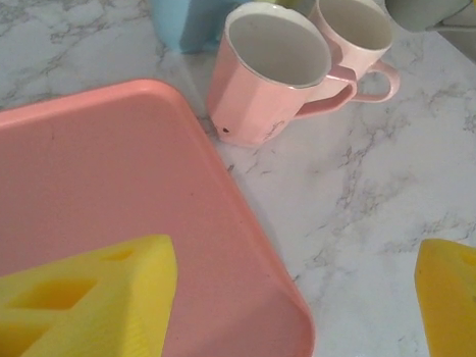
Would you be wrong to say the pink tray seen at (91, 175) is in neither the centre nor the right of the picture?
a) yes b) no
b
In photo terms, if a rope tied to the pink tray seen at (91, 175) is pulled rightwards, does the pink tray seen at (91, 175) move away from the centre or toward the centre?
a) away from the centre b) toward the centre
b
